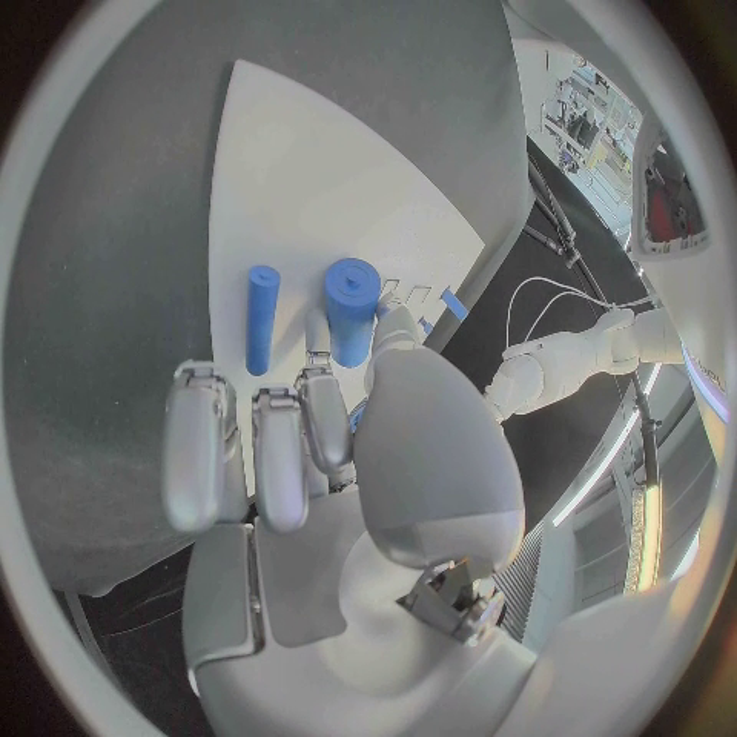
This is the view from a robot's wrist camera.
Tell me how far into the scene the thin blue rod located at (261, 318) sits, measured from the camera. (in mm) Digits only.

88

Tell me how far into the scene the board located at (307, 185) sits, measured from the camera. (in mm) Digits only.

75

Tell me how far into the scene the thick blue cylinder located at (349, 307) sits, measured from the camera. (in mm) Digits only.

111

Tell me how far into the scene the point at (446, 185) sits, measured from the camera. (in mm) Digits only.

137

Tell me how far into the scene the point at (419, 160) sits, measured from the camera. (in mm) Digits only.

104

